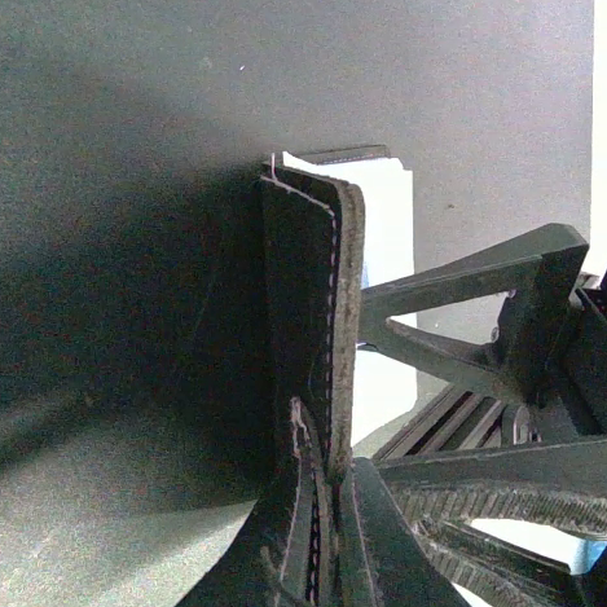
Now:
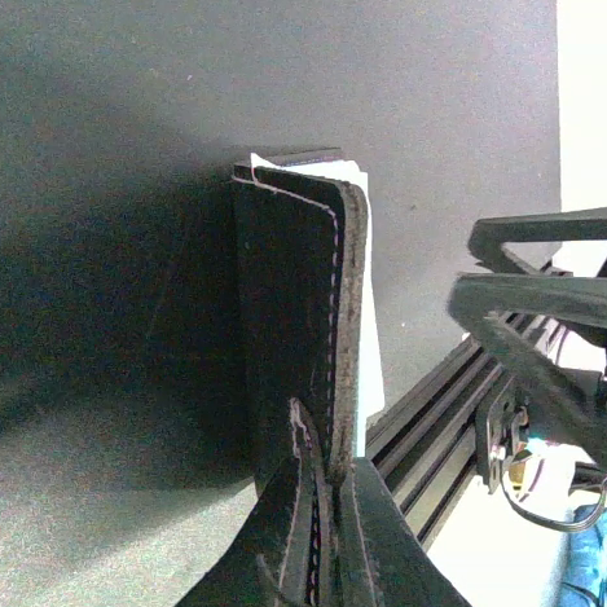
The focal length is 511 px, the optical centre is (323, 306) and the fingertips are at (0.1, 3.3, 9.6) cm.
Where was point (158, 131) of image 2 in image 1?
[200, 127]
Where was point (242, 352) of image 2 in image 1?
[270, 353]
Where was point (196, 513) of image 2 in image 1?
[219, 528]
